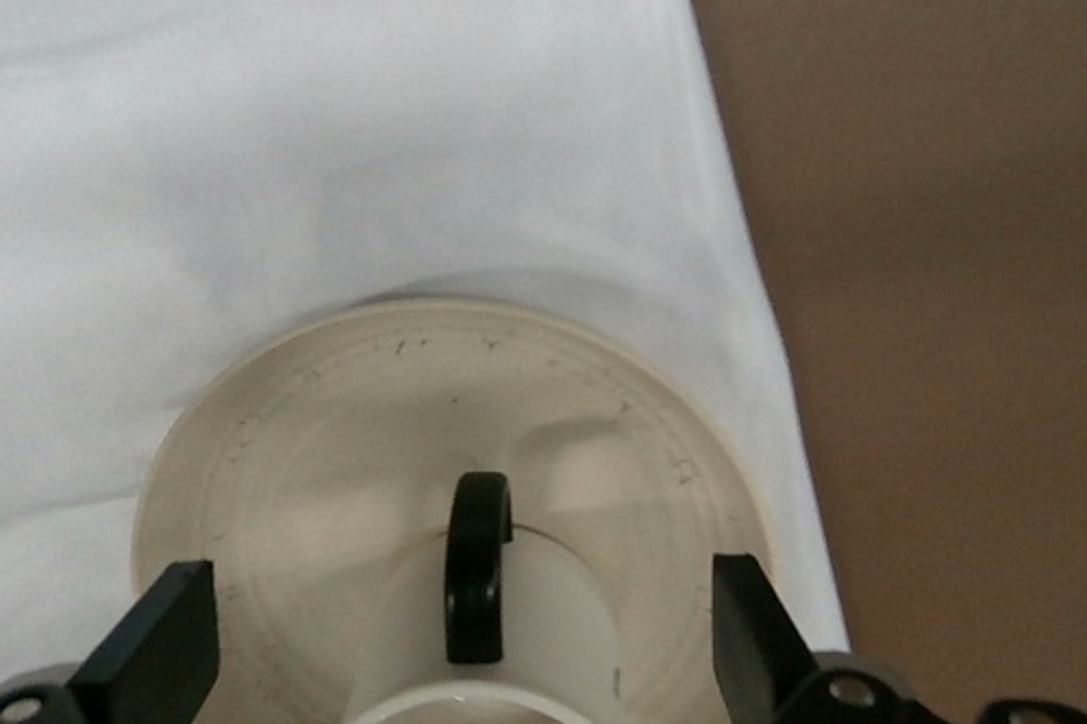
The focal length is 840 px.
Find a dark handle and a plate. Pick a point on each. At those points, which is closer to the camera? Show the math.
Dark handle: pixel (475, 566), depth ≈ 23.5 cm
Plate: pixel (320, 459), depth ≈ 30.3 cm
Compare the depths: 23.5 < 30.3
Answer: dark handle
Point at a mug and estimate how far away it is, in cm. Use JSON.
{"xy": [538, 668], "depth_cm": 23.7}
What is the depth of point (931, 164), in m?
0.28
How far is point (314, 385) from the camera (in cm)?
29.2
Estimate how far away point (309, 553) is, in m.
0.31
